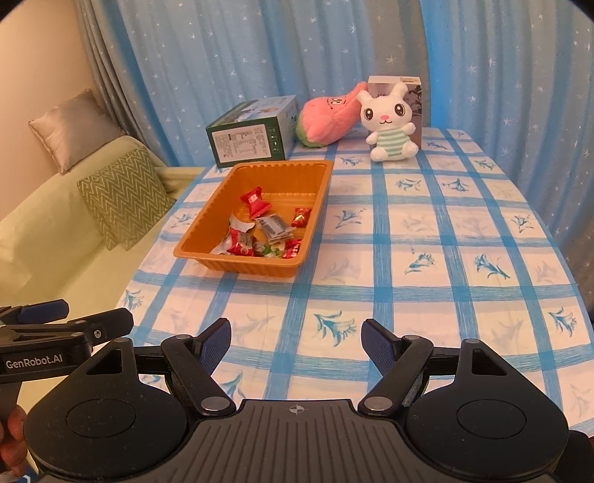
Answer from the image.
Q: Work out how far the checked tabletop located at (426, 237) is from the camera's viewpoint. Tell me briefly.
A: The depth of the checked tabletop located at (426, 237) is 16.8 in.
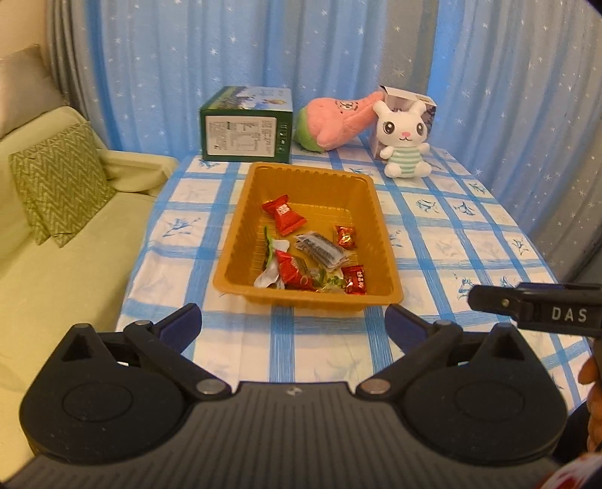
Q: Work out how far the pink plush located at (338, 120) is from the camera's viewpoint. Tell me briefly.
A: The depth of the pink plush located at (338, 120) is 24.8 in.
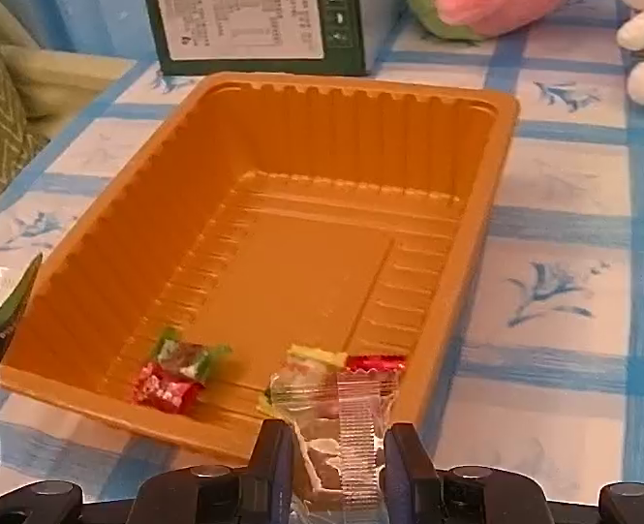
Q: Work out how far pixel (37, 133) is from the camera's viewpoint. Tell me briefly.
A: The depth of pixel (37, 133) is 50.7 in.
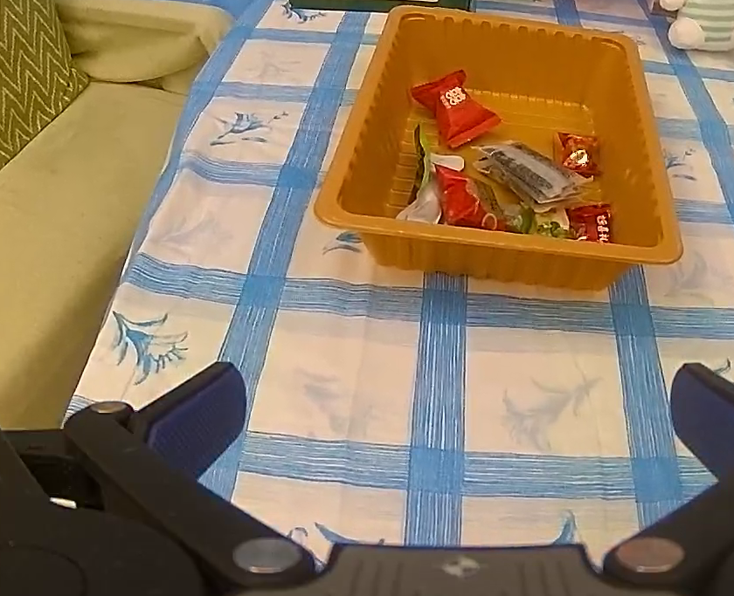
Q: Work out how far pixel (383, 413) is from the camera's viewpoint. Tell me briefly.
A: The depth of pixel (383, 413) is 14.1 in.
